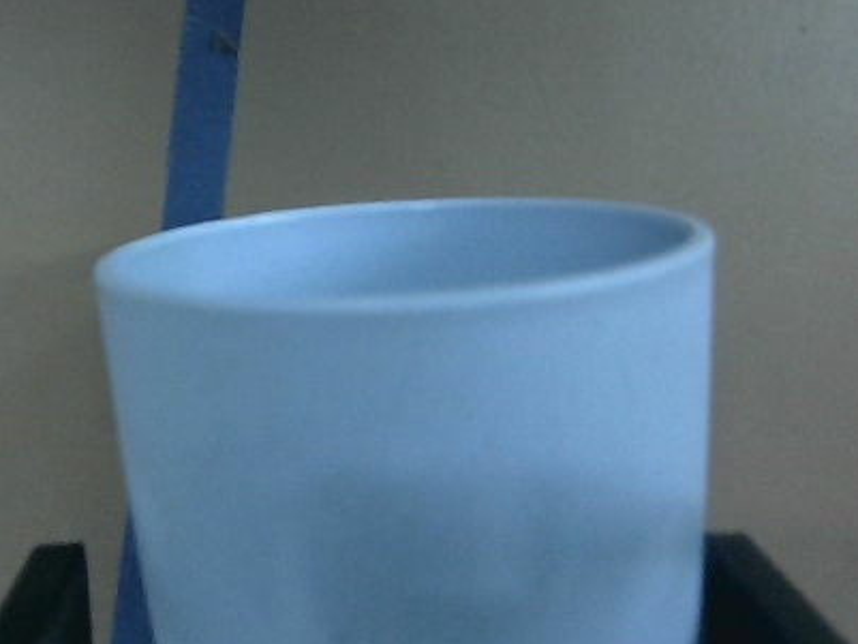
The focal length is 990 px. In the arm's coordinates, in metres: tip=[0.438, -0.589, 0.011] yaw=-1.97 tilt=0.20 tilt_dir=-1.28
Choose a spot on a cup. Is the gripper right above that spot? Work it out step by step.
Cup: at (414, 424)
Spot straight below the gripper: (384, 561)
Gap right in the picture ~ -0.002 m
Gap up in the picture ~ 0.027 m
Picture right, in the arm's axes = (cos(yaw), sin(yaw)) = (cos(-1.97), sin(-1.97)) = (-0.389, -0.921)
Picture up, in the arm's axes = (-sin(yaw), cos(yaw)) = (0.921, -0.389)
Move = gap right * picture right + gap up * picture up = -0.002 * (-0.389, -0.921) + 0.027 * (0.921, -0.389) = (0.026, -0.009) m
Target = tip + move = (0.438, -0.589) + (0.026, -0.009) = (0.464, -0.598) m
Distance to move = sqrt(0.026**2 + (-0.009)**2) = 0.028 m
Lined up (within 0.02 m)? 0.028 >= 0.02, so no
